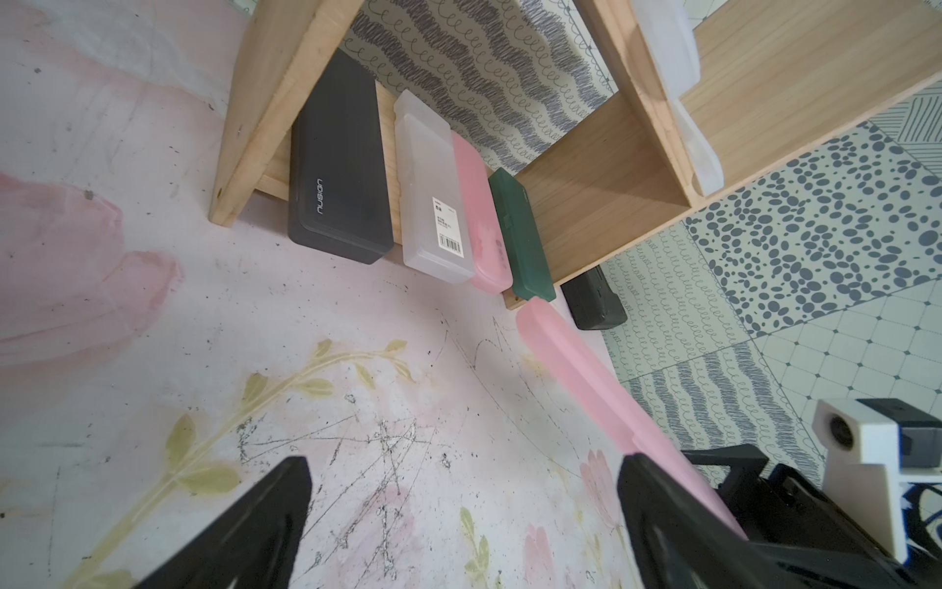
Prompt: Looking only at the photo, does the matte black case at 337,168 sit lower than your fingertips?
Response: No.

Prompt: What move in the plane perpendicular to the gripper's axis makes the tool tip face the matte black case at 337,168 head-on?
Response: Shift 3.6 inches left and 2.0 inches up.

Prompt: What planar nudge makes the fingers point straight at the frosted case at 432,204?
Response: The move is 1.2 inches left and 0.4 inches up.

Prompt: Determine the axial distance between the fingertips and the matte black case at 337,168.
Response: 7.4 inches along the approach axis.

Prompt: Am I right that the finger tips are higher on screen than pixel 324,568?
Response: Yes.

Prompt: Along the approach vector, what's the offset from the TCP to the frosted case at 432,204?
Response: It's 9.9 inches.

